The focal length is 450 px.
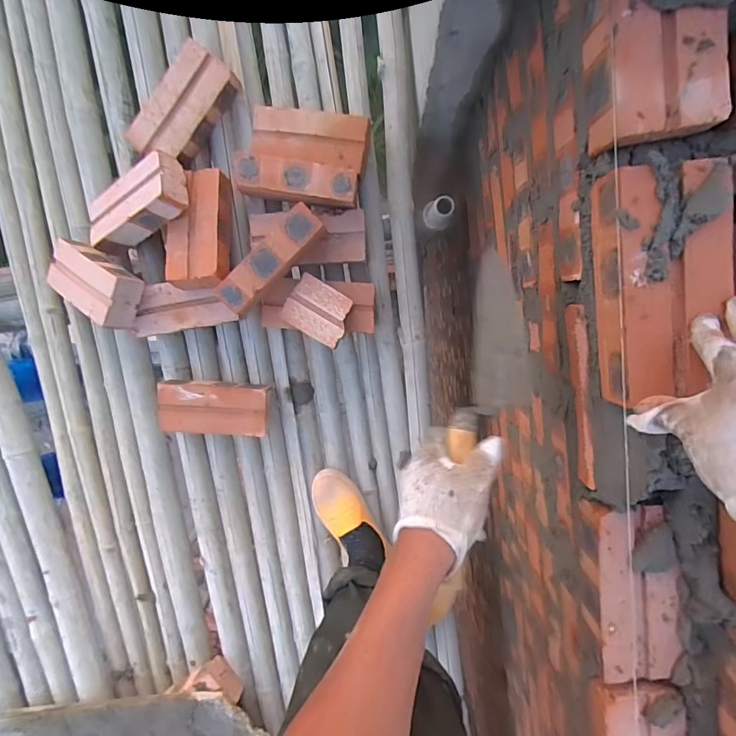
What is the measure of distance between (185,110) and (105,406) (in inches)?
23.16

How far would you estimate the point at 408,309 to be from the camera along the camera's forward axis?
2.836ft

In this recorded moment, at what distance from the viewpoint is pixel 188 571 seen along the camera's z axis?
99.2cm

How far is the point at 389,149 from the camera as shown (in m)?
0.830

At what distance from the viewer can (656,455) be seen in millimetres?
425

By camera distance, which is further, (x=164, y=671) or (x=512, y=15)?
(x=164, y=671)

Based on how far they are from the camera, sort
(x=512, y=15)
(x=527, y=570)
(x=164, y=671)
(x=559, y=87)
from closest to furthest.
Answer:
(x=559, y=87), (x=512, y=15), (x=527, y=570), (x=164, y=671)

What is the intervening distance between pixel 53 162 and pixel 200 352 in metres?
0.434

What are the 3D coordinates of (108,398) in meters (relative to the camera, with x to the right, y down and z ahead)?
(-0.531, 0.062, 0.931)

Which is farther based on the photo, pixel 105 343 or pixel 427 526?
pixel 105 343

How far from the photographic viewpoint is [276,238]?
0.714m

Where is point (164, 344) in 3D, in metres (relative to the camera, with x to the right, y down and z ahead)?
(-0.389, -0.044, 0.868)

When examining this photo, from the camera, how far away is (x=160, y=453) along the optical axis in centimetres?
94.2

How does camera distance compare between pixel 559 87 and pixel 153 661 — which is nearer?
pixel 559 87

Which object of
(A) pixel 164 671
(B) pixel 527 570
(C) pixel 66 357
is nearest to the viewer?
(B) pixel 527 570

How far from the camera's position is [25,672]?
1000mm

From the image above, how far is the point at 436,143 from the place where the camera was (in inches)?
38.69

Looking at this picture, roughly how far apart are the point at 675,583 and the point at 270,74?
3.177ft

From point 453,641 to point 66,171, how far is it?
1.208 m

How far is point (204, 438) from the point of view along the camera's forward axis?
92.3 cm

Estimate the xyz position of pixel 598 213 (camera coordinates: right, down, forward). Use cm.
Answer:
(20.7, -13.9, 40.8)

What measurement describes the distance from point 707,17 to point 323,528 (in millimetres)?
915

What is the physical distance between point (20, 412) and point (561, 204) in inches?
41.75
